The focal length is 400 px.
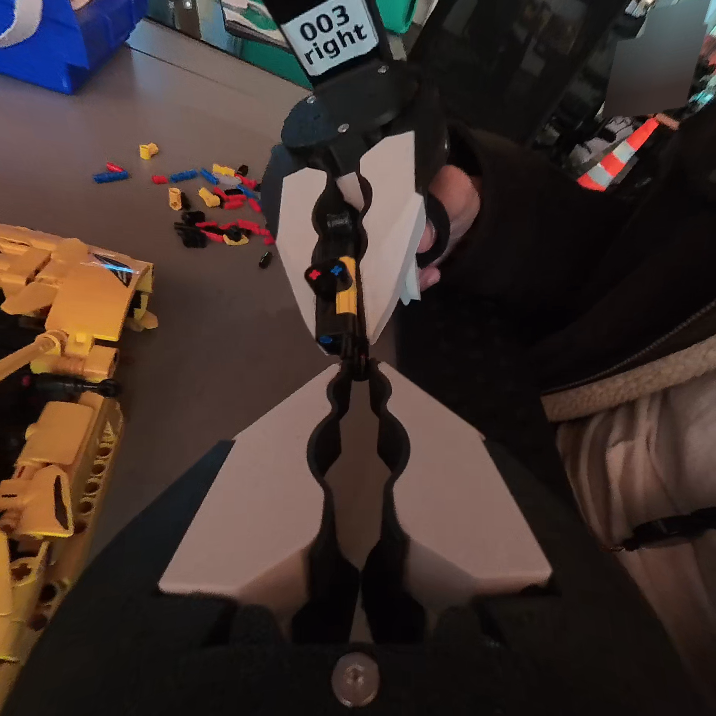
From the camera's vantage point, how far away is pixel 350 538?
0.18 metres

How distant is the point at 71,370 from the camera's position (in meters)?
0.15

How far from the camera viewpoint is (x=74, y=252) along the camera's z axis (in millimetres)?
192

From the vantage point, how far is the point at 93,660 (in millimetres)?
51

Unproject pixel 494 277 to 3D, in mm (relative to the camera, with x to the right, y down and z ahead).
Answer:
(104, -58, 309)

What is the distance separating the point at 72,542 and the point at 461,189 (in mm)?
250

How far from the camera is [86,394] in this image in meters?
0.15

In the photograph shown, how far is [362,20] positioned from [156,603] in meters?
0.24

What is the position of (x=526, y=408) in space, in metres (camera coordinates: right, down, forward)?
(0.108, 0.034, 0.251)

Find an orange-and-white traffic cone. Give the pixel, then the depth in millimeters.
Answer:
[622, 154], 1889 millimeters

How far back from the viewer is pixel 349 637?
0.15 meters

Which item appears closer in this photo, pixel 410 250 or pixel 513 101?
pixel 410 250

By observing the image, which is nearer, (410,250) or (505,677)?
(505,677)

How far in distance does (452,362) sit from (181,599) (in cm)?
22.2

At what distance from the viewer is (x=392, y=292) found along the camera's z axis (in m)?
0.16

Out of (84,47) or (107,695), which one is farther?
(84,47)

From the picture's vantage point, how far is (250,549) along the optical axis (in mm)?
67

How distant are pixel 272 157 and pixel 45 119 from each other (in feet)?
0.75
